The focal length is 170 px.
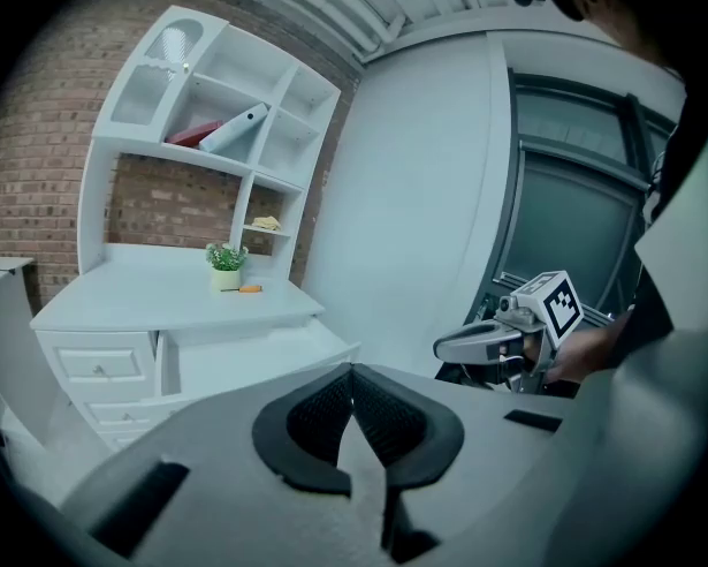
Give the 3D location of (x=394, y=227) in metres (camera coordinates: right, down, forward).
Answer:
(0.210, -0.290, 0.867)

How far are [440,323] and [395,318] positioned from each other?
226mm

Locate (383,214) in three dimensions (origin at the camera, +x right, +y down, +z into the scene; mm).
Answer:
(165, -375, 905)

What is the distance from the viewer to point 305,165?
2.698 feet

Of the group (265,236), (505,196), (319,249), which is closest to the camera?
(505,196)

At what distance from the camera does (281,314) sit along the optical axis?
593mm

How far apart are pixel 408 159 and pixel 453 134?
266 millimetres

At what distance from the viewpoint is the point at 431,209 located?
2.408 ft

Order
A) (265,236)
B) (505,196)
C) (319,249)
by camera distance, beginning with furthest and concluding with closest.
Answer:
(319,249) → (265,236) → (505,196)

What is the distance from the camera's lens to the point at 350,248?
1069mm

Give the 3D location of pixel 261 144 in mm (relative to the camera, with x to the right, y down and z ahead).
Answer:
(-406, -612, 585)

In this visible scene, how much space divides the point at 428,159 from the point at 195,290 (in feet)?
3.876

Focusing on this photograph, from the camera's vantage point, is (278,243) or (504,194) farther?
(278,243)

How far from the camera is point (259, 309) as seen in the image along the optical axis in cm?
57.4

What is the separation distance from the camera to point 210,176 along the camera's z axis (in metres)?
0.683

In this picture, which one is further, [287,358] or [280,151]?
[280,151]

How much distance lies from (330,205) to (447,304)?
0.998 m

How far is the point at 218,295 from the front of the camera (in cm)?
55.0

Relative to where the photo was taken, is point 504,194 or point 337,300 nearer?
point 504,194

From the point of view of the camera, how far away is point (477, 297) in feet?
2.613

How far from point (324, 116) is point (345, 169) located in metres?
0.394

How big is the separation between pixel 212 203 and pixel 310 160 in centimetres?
59.8

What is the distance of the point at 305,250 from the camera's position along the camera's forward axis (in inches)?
52.43
